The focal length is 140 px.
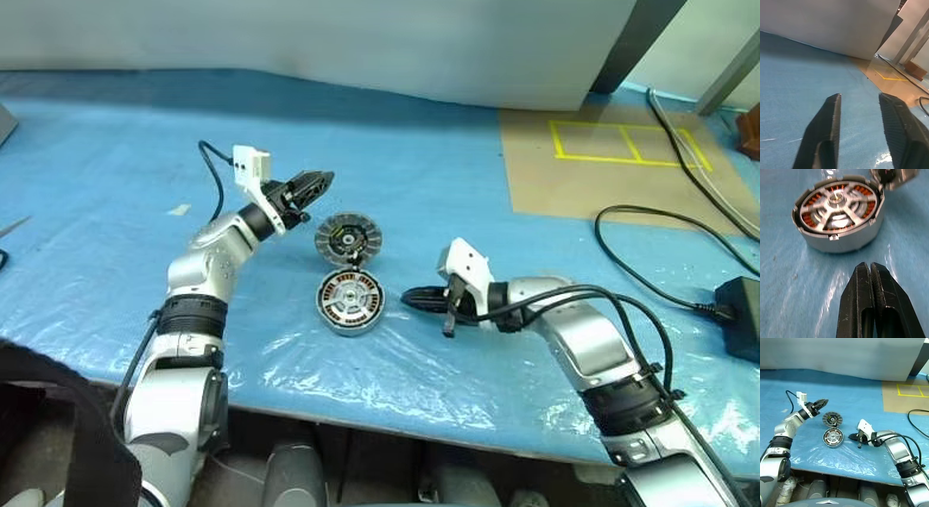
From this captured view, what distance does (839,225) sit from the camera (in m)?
0.130

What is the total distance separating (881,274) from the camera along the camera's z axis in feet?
0.240

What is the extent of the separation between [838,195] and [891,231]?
0.070m

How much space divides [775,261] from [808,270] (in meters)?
0.042

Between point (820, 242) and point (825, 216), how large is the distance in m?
0.028

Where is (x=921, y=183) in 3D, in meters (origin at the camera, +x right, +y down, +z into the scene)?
(0.105, -0.095, 0.182)

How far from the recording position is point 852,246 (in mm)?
132

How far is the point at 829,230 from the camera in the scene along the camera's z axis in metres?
0.130

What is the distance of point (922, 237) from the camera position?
139 millimetres

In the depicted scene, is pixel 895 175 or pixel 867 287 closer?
pixel 867 287

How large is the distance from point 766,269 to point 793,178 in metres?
0.193

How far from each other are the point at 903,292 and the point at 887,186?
0.387 ft

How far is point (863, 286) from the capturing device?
6.8 centimetres

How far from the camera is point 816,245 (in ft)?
0.443

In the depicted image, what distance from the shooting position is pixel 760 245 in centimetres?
17.4

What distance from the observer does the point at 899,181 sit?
13.4 centimetres

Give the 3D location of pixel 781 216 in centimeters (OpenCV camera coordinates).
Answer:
(-8.9, -5.3, 20.2)

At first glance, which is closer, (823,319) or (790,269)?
(823,319)

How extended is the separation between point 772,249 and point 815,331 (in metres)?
0.106

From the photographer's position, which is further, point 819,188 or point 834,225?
point 819,188

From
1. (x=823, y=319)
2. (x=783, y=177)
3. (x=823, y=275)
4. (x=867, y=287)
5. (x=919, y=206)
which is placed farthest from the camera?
(x=783, y=177)

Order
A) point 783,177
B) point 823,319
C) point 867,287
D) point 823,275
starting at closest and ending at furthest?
point 867,287, point 823,319, point 823,275, point 783,177

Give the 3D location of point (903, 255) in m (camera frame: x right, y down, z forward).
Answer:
(0.058, 0.002, 0.132)
